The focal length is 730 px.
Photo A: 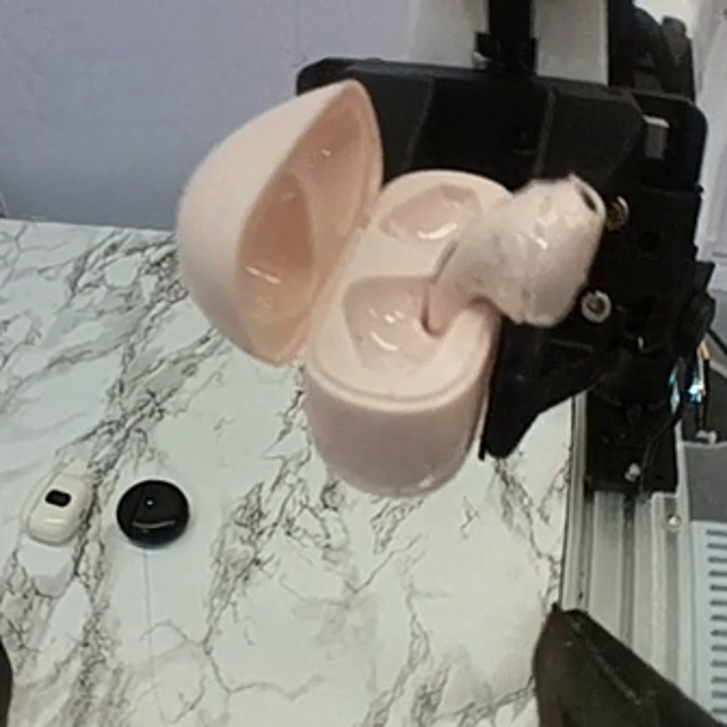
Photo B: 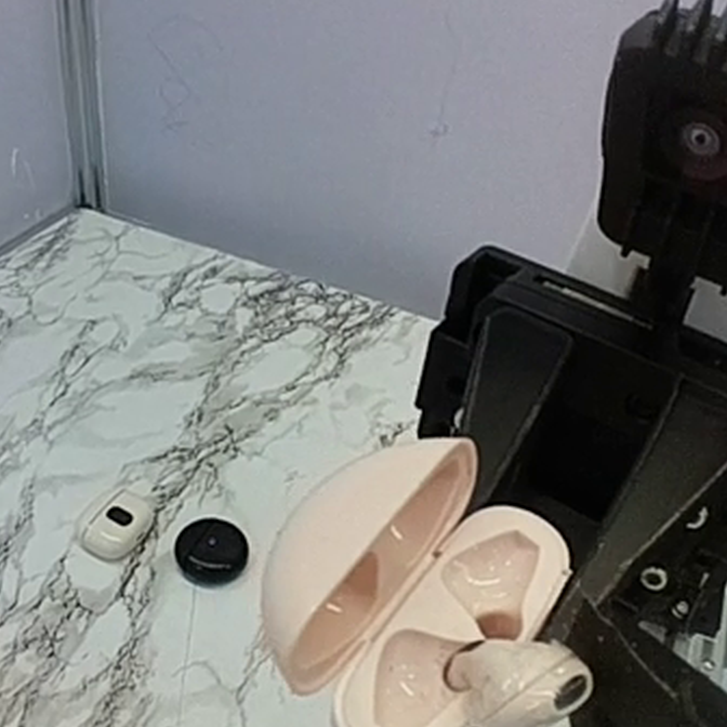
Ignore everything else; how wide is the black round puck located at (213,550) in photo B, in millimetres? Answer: 50mm
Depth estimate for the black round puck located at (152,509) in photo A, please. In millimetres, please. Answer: 475mm
